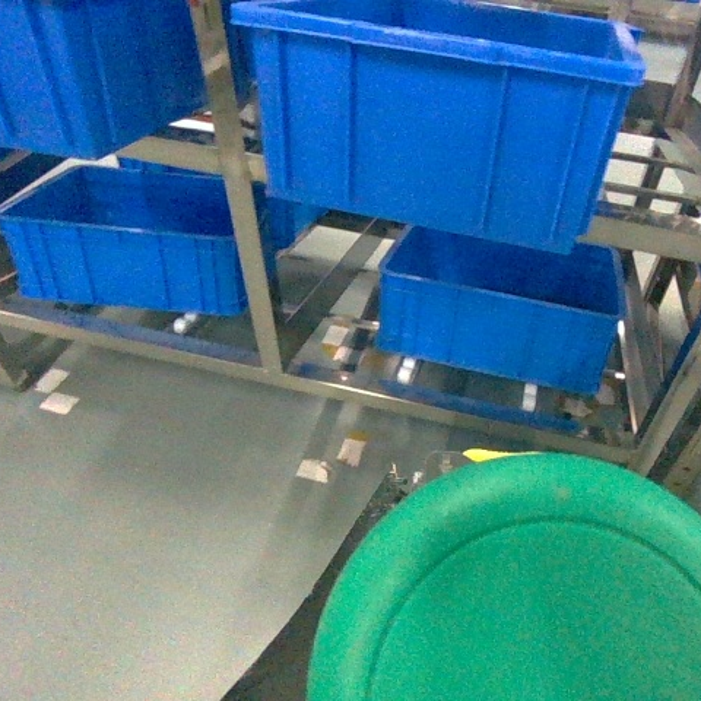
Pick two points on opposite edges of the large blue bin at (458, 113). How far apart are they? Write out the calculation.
Actual size: about 32.8 cm
Opposite edges: (257, 77), (612, 142)
Size in pixels = sqrt((612 - 257)^2 + (142 - 77)^2) = 361 px
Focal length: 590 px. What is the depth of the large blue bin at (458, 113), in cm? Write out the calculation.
Distance = focal length * actual size / size in pixels = 590 * 32.8 / 361 = 53.6 cm
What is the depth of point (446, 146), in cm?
53.3
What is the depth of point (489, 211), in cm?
56.0
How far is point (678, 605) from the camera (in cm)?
7.9
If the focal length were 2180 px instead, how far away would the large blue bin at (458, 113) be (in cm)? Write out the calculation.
Distance = focal length * actual size / size in pixels = 2180 * 32.8 / 361 = 198.1 cm
